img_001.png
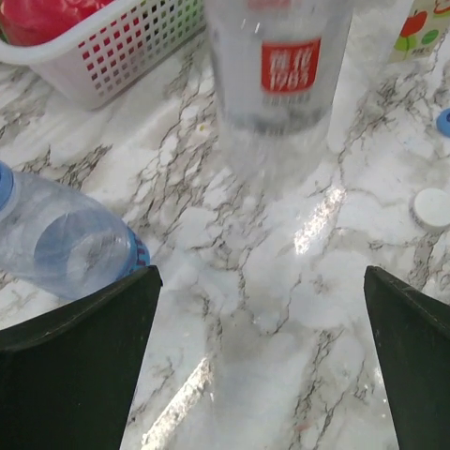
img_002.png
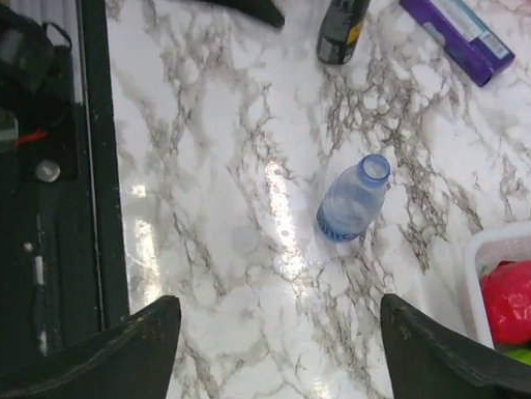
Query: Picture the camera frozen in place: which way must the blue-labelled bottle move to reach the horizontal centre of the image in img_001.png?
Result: right
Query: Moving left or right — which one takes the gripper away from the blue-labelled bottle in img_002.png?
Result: left
